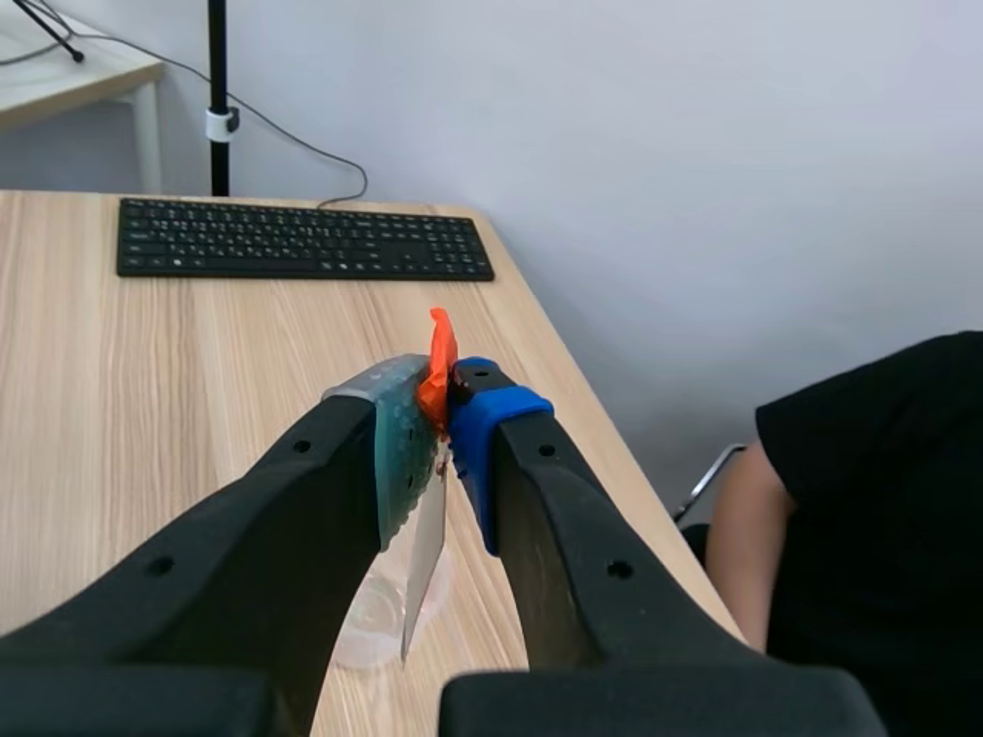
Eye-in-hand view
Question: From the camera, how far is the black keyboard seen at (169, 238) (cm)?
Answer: About 63.2 cm

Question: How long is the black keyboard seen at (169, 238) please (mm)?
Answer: About 411 mm

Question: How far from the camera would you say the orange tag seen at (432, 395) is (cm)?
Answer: About 12.3 cm

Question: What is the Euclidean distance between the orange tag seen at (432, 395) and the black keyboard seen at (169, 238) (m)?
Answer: About 0.627 m

